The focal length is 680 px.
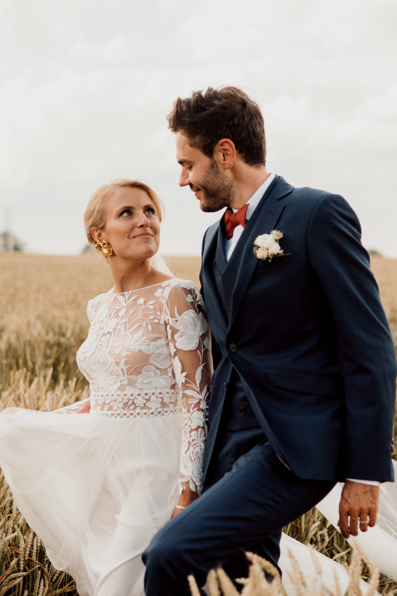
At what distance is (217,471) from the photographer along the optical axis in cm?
228

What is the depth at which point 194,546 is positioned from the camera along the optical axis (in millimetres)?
1891

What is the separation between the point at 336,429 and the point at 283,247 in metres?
0.60

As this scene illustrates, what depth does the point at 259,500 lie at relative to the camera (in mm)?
2018

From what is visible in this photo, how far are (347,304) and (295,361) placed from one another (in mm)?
250

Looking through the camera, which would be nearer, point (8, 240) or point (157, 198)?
point (157, 198)

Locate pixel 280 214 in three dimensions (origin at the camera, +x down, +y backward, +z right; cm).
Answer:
(-27, -227, 27)

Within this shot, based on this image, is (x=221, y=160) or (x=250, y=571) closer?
(x=250, y=571)

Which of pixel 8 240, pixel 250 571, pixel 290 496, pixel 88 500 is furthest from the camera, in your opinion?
pixel 8 240

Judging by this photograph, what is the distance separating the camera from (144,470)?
8.10 feet

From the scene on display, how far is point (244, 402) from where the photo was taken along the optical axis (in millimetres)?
2223

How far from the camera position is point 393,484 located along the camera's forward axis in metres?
3.26

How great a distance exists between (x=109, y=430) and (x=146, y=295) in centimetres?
55

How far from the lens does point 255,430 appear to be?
86.0 inches

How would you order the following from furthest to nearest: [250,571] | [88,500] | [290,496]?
1. [88,500]
2. [290,496]
3. [250,571]

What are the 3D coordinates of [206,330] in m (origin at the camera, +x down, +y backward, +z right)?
(0.12, -2.55, 0.03)

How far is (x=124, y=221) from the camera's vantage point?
2743mm

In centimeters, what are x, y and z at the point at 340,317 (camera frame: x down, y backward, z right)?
(6, -209, 43)

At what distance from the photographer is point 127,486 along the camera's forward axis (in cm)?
250

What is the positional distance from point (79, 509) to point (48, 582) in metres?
0.32

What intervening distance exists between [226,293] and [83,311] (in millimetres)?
6468

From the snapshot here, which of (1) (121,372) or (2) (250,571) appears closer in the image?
(2) (250,571)

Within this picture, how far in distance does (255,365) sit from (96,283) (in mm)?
13264
